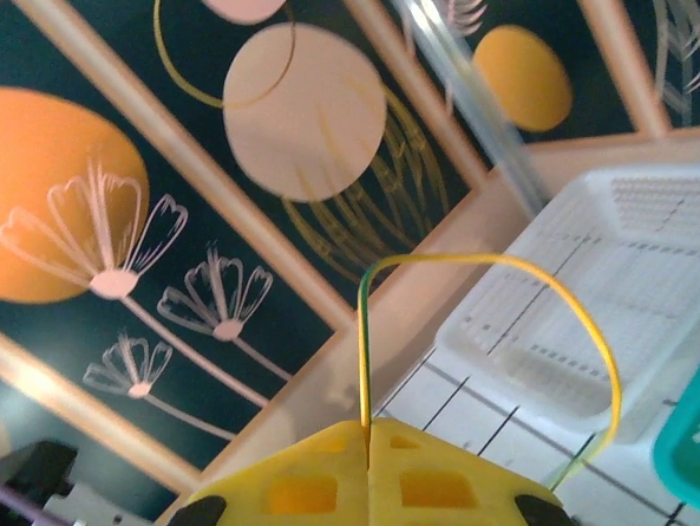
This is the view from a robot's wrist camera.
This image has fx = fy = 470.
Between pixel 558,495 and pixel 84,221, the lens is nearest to pixel 558,495.
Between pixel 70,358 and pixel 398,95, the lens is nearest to pixel 70,358.
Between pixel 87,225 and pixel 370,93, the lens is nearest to pixel 87,225.
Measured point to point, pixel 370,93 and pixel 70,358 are 0.580 m apart.
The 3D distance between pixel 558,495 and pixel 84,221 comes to 0.647 m.
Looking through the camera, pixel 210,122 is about 0.652 m away.
